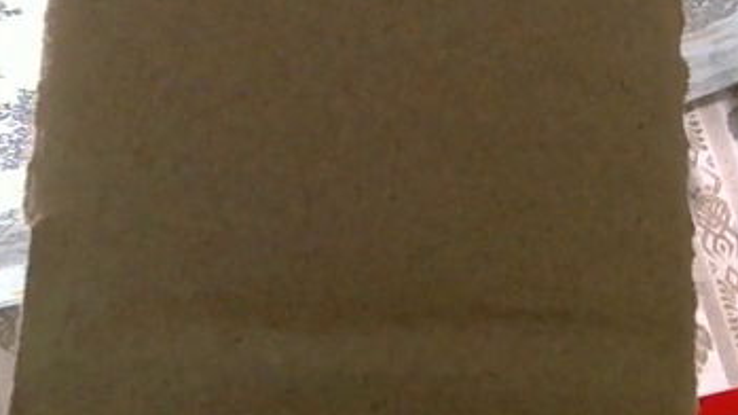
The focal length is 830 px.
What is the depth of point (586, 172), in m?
0.065
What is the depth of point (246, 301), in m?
0.062
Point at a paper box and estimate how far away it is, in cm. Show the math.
Location: (352, 168)
Edge pixels: (34, 148), (686, 148)
Size in the image = 686 − 34 = 652 px
True size ≈ 5.2 cm
Distance from the camera = focal length × true size / size in the image = 830 × 5.2 / 652 = 6.6 cm
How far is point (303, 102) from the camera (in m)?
0.064
